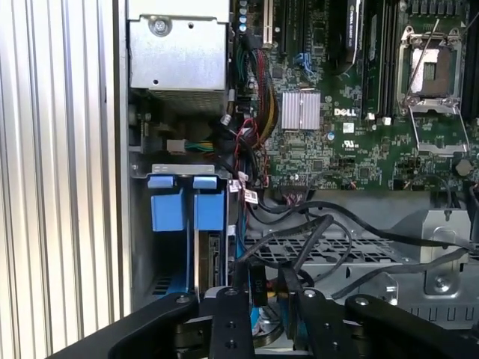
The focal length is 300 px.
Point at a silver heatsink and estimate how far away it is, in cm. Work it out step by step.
Pixel: (301, 106)
Edges: (301, 91), (301, 129)
Span in pixels = 129 - 91 = 38 px
Actual span ≈ 4.2 cm
Depth = focal length * actual span / span in pixels = 300 * 4.2 / 38 = 33.2 cm
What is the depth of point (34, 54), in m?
0.332
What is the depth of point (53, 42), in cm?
33.3
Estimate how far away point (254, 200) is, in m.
0.309
